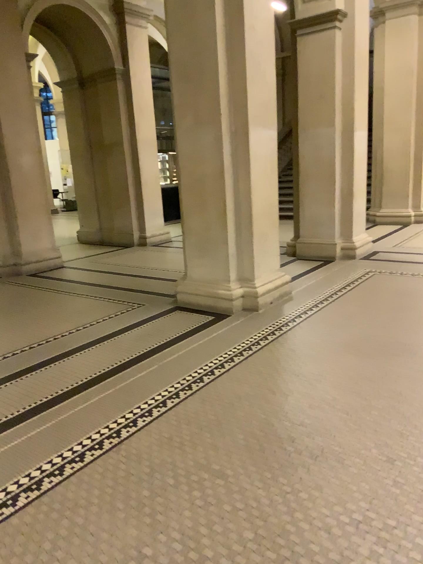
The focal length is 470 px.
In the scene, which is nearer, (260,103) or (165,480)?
(165,480)

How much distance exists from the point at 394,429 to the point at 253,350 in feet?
4.45

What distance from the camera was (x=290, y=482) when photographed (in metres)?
2.08

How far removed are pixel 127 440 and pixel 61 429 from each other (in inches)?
16.6

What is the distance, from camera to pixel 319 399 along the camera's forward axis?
2799 mm

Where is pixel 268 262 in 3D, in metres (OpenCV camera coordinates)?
(0.61, -0.14, 4.91)

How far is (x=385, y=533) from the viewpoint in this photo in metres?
1.78

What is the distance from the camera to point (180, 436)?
2.50 metres

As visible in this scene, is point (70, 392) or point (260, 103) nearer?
point (70, 392)

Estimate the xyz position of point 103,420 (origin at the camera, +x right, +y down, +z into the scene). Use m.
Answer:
(-0.62, 0.84, 2.71)

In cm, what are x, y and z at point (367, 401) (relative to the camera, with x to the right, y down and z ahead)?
(92, 73, 273)

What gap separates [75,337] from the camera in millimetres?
4145

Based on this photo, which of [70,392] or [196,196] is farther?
[196,196]

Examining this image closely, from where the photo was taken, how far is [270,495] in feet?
6.59

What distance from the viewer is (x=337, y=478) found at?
210 centimetres

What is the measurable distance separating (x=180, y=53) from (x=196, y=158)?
96 cm

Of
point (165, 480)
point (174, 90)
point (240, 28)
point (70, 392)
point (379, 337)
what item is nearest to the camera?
point (165, 480)

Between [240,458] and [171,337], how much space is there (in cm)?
181

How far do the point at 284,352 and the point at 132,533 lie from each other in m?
1.94

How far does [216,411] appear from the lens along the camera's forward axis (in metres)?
2.73

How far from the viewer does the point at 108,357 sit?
3652 millimetres

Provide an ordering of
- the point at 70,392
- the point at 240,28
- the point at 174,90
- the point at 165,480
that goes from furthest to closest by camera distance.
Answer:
the point at 174,90, the point at 240,28, the point at 70,392, the point at 165,480

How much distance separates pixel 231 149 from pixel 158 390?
2373mm
